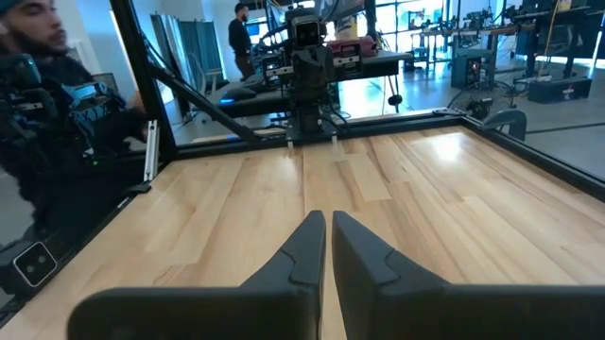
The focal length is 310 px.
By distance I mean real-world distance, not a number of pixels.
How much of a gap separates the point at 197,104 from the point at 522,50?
5.061 metres

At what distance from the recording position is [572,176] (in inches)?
17.13

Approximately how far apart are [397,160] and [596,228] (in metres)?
0.303

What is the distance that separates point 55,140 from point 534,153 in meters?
1.018

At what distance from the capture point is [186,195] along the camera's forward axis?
57.9cm

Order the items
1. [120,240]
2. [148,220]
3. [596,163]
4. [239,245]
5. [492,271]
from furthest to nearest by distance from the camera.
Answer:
1. [596,163]
2. [148,220]
3. [120,240]
4. [239,245]
5. [492,271]

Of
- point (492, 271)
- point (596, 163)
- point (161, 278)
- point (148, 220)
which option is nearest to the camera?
point (492, 271)

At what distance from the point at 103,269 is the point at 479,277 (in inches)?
17.71

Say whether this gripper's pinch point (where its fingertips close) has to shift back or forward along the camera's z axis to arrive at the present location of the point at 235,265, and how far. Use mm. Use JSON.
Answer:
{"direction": "forward", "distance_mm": 265}

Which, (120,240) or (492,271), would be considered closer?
(492,271)

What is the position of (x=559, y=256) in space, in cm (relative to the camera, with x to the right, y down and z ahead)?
(27.2, 8.9, 31.8)

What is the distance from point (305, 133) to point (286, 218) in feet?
1.119

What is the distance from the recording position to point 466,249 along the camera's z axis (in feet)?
1.133

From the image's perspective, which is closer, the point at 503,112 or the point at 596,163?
the point at 503,112

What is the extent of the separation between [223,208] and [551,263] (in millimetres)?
436

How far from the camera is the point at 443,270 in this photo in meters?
0.322

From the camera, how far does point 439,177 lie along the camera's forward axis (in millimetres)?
510

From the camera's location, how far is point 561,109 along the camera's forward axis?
3330 mm

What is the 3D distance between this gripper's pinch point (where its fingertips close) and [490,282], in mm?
274

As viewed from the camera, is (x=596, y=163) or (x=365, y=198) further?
(x=596, y=163)

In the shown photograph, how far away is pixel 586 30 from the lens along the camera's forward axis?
3.588 m

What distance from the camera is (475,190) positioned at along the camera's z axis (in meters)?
0.457

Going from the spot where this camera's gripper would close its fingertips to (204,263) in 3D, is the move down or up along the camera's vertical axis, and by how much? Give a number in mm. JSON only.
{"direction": "down", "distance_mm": 97}

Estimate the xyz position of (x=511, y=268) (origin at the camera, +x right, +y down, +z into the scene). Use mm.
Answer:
(217, 100, 311)

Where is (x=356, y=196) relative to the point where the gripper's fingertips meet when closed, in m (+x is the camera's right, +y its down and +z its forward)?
(0.079, 0.022, 0.378)

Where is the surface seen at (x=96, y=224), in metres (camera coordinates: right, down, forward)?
(-0.357, 0.093, 0.534)

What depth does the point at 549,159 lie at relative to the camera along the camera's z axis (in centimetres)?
48.2
